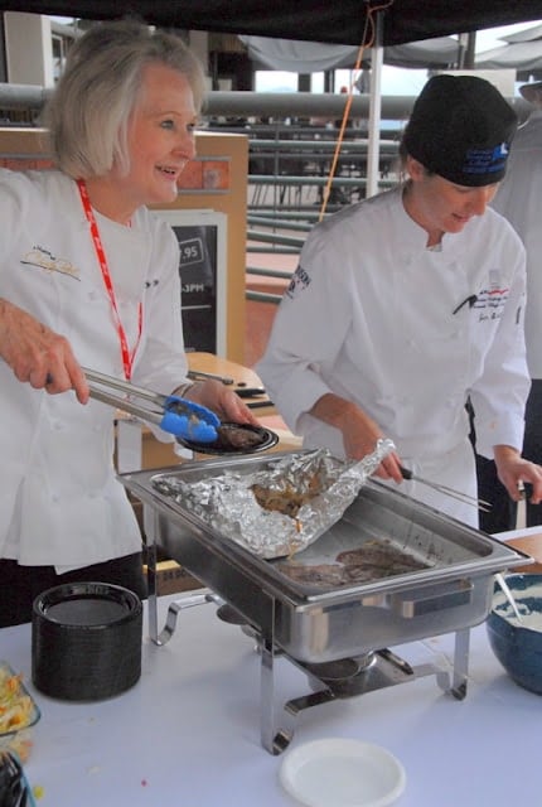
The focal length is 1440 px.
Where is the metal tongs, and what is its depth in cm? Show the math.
Location: (163, 410)
Edge pixels: (82, 368), (216, 431)
Size in pixels = √((216 - 82)² + (431 - 368)²) = 148 px
Actual size ≈ 24.1 cm
Distance = focal length × actual size / size in pixels = 1440 × 24.1 / 148 = 234.5 cm
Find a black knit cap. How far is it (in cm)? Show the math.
Location: (461, 130)
Edge pixels: (427, 82), (498, 180)
Size in pixels = √((498 - 427)² + (180 - 82)²) = 121 px
Actual size ≈ 21.9 cm
Distance = focal length × actual size / size in pixels = 1440 × 21.9 / 121 = 260.6 cm
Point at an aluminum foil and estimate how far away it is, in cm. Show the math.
Location: (276, 477)
Edge pixels: (160, 492), (392, 449)
Size in pixels = √((392 - 160)² + (492 - 449)²) = 236 px
Actual size ≈ 37.5 cm
Distance = focal length × actual size / size in pixels = 1440 × 37.5 / 236 = 228.8 cm
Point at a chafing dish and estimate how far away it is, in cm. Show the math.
Location: (328, 604)
Edge pixels: (150, 544), (487, 612)
Size in pixels = √((487 - 150)² + (612 - 544)²) = 344 px
Actual size ≈ 48.7 cm
Distance = focal length × actual size / size in pixels = 1440 × 48.7 / 344 = 203.9 cm
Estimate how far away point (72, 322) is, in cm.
261.1
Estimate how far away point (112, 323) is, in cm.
266.0
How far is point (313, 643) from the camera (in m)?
1.952
